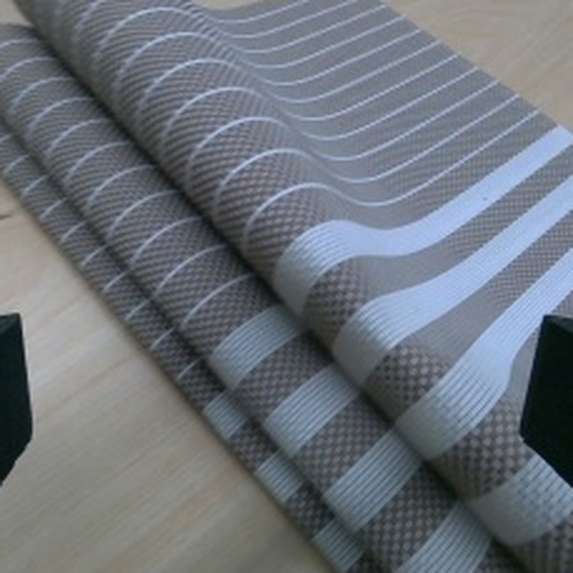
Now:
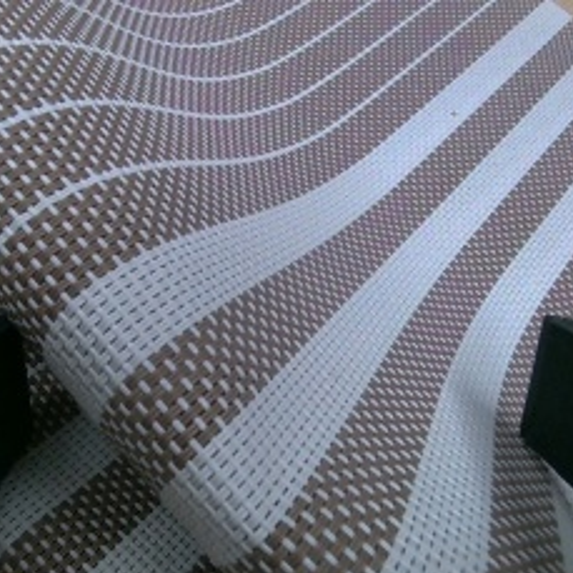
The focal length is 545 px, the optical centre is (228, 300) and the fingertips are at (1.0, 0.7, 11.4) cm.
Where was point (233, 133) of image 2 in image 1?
[348, 187]
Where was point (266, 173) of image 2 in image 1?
[367, 212]
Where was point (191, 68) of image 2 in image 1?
[324, 149]
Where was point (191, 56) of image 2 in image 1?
[324, 141]
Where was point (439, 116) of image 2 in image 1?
[474, 199]
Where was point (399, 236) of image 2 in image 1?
[448, 265]
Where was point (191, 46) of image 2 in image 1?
[321, 138]
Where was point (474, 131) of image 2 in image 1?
[498, 211]
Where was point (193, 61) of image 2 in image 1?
[323, 145]
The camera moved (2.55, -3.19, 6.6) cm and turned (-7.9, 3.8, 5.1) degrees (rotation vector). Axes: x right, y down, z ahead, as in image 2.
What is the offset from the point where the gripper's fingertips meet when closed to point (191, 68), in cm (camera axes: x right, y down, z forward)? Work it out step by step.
In image 1: (324, 149)
Lens distortion: small
With the camera's turn undone = (324, 149) rotated by (7.9, -3.8, -5.1) degrees = (273, 59)
Shift in x = 273 - 191 = 82 px
Pixels from centre = 273 - 228 = 45 px
Depth = (focal length * move right - pixels from centre * move ahead) / shift = (545 * 2.55 - 45 * 6.6) / 82 = (1389.75 - 297) / 82 = 1092.75 / 82 = 13.3 cm
Right of the camera = (x - centre x) * depth / focal length = (191 - 228) * 13.3 / 545 = -0.9 cm
Down from the camera = (y - centre y) * depth / focal length = (68 - 300) * 13.3 / 545 = -5.7 cm
Offset = (right, down, depth) - fingertips = (-0.9, -5.7, 13.3) - (1.0, 0.7, 11.4) = (-1.9, -6.4, 1.9) cm
Is that point where the fingertips would close? no
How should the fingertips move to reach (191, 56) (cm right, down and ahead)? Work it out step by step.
In image 1: (324, 141)
Lens distortion: small
With the camera's turn undone = (324, 141) rotated by (7.9, -3.8, -5.1) degrees = (273, 51)
Shift in x = 273 - 191 = 82 px
Pixels from centre = 273 - 228 = 45 px
Depth = (focal length * move right - pixels from centre * move ahead) / shift = (545 * 2.55 - 45 * 6.6) / 82 = (1389.75 - 297) / 82 = 1092.75 / 82 = 13.3 cm
Right of the camera = (x - centre x) * depth / focal length = (191 - 228) * 13.3 / 545 = -0.9 cm
Down from the camera = (y - centre y) * depth / focal length = (56 - 300) * 13.3 / 545 = -6.0 cm
Offset = (right, down, depth) - fingertips = (-0.9, -6.0, 13.3) - (1.0, 0.7, 11.4) = (-1.9, -6.7, 1.9) cm
Is that point where the fingertips would close? no
